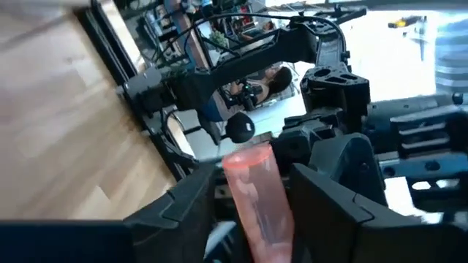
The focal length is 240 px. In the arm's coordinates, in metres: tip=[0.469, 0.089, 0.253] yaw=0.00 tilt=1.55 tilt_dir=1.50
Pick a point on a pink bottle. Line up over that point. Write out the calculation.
Pink bottle: at (251, 201)
Where the gripper would land: left of the image
Offset right in the image ≈ 0.003 m
Offset up in the image ≈ -0.013 m
Image right, in the arm's axes = (cos(yaw), sin(yaw)) = (cos(0.00), sin(0.00)) = (1.000, 0.000)
Image up, in the arm's axes = (-sin(yaw), cos(yaw)) = (0.000, 1.000)
Move = offset right × image right + offset up × image up = 0.003 × (1.000, 0.000) + (-0.013) × (0.000, 1.000) = (0.003, -0.013) m
Goal = tip + move = (0.469, 0.089) + (0.003, -0.013) = (0.472, 0.076) m
Length of the move = √(0.003² + (-0.013)²) = 0.013 m
Lined up already (within 0.02 m)? 0.013 < 0.02, so yes
